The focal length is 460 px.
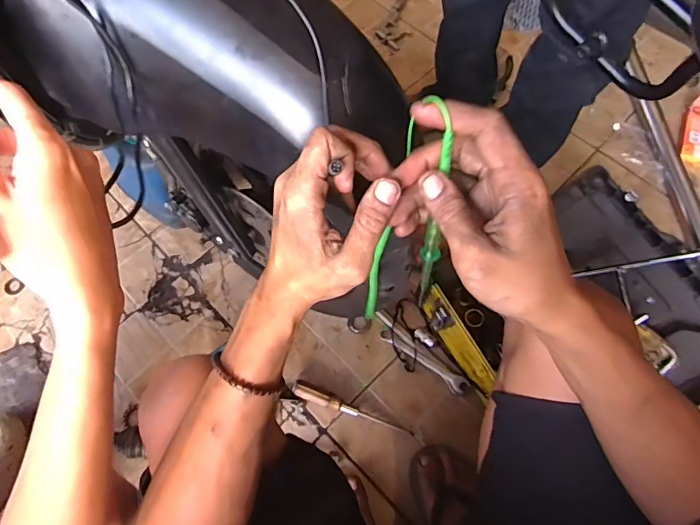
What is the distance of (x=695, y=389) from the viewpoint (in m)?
0.672

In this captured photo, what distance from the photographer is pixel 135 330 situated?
2.748 ft

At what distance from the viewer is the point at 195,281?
876mm

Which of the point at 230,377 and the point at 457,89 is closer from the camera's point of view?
the point at 230,377

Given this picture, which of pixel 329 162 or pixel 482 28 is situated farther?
pixel 482 28

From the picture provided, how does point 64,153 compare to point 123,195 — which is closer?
point 64,153

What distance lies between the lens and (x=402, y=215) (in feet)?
1.127

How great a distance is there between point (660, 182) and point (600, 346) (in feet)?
2.617

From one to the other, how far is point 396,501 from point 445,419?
0.488 ft

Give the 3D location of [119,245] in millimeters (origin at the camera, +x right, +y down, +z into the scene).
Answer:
(-466, -34, 911)

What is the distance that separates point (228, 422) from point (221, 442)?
0.049 feet

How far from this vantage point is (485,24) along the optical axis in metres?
0.849

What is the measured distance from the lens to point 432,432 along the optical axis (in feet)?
2.513

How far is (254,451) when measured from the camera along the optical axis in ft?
1.195

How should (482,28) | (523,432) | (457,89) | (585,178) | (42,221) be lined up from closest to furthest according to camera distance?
(42,221) < (523,432) < (585,178) < (482,28) < (457,89)

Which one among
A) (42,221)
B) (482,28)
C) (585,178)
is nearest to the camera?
(42,221)

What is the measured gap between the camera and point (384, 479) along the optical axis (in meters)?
0.742

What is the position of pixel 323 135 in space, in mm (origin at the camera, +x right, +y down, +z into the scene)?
(-19, -90, 324)

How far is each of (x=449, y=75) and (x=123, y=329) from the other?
0.809 meters

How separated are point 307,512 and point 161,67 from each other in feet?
1.459

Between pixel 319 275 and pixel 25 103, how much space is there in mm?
207

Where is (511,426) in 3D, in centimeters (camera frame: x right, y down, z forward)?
(16.1, 16.4, 46.8)

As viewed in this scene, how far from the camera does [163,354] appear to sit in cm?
80.5
